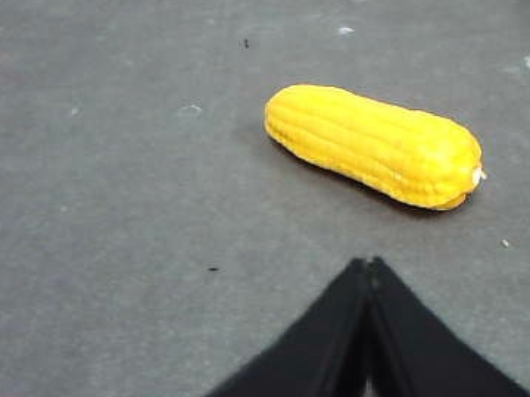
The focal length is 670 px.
From this photo, how wide is the corn? Give it in cm. Just the number.
4.2

